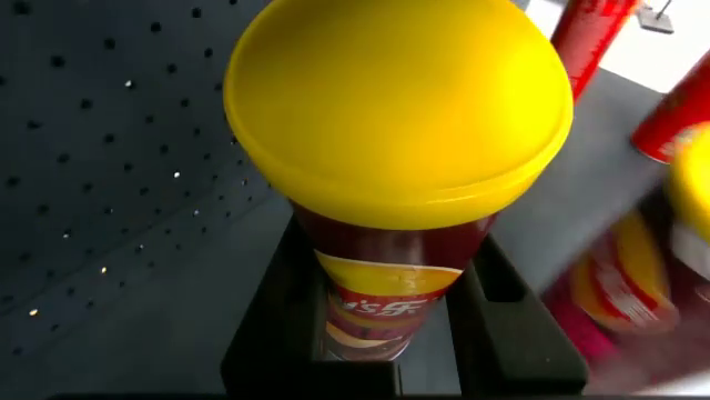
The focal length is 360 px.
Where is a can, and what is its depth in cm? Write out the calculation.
Location: (592, 20)
Edge pixels: (560, 21), (606, 50)
Size in the image = sqrt((606 - 560)^2 + (50 - 21)^2) = 54 px
Real size ≈ 5.9 cm
Depth = focal length * real size / size in the image = 360 * 5.9 / 54 = 39.3 cm
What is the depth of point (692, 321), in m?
0.13
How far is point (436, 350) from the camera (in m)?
0.27
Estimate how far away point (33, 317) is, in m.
0.25
